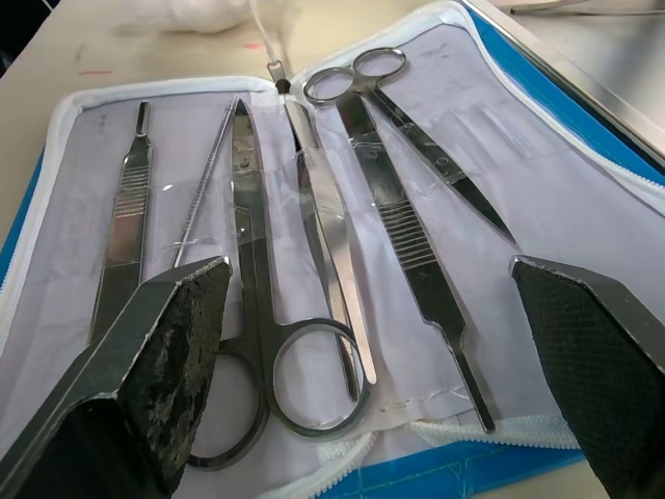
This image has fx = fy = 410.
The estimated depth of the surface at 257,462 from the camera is 8 cm.
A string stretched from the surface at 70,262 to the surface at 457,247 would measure 10 cm.
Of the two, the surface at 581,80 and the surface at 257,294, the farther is the surface at 581,80.
